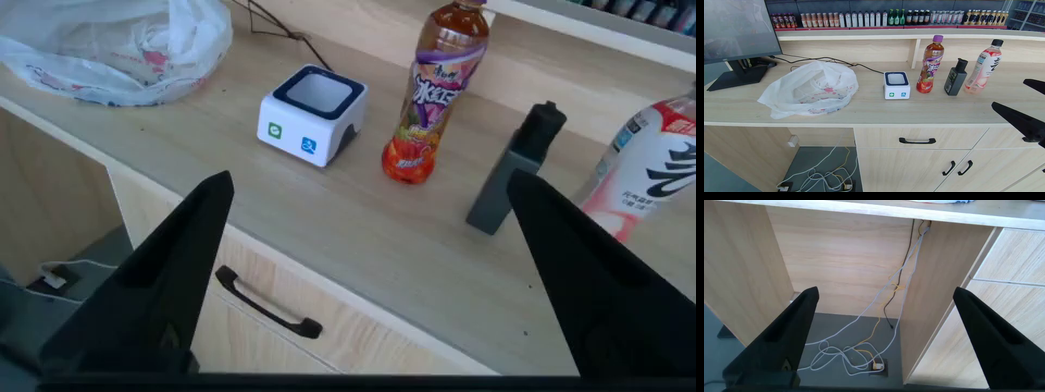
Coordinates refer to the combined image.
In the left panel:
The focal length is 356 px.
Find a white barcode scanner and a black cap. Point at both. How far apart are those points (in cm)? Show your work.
White barcode scanner: at (312, 114), depth: about 39.9 cm
Black cap: at (538, 131), depth: about 32.3 cm
Offset in the image plane: about 21.6 cm
Depth offset = 39.9 - 32.3 = 7.6 cm
Total distance = sqrt(offset in the image plane^2 + depth offset^2) = sqrt(21.6^2 + 7.6^2) = 22.9 cm
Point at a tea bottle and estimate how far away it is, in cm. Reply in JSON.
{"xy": [433, 98], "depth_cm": 35.5}
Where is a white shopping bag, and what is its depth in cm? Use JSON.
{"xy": [120, 49], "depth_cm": 55.0}
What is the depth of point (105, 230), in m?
1.379
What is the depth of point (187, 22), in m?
0.545
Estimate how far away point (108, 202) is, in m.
1.318
